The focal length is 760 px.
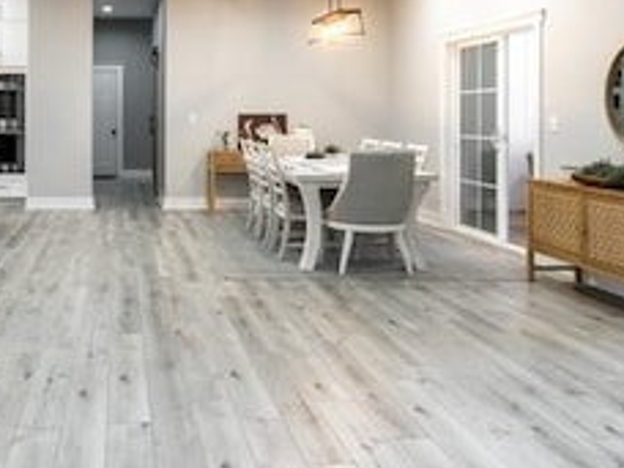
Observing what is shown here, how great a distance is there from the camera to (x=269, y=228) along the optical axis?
695cm

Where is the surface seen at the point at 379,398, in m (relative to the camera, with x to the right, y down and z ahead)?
(0.23, 0.64, 3.39)

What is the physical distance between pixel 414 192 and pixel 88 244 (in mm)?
2787

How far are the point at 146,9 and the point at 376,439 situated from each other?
1062 cm

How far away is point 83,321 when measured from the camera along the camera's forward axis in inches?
164

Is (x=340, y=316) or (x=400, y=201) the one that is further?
(x=400, y=201)

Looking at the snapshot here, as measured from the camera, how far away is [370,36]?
9406 mm

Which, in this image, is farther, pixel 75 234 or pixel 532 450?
pixel 75 234

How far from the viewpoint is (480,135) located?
7.66 m

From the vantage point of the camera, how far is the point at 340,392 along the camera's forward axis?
341 cm

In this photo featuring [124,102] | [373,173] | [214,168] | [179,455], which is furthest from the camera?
[124,102]

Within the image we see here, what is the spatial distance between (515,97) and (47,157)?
5.15m

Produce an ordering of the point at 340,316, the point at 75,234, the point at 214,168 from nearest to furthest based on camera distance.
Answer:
the point at 340,316, the point at 75,234, the point at 214,168

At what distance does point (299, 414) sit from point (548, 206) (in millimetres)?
3053

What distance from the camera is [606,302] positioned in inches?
212

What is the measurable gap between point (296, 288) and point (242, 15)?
488cm

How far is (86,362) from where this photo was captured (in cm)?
350

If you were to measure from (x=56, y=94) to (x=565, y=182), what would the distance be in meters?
5.73

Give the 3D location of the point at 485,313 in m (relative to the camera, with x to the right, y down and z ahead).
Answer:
(0.95, 0.42, 4.93)

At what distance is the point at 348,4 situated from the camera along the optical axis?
919cm

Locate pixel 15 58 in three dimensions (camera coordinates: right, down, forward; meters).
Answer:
(-3.72, -2.18, 8.80)

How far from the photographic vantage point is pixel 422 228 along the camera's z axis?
28.0 ft

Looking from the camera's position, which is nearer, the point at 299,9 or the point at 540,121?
the point at 540,121
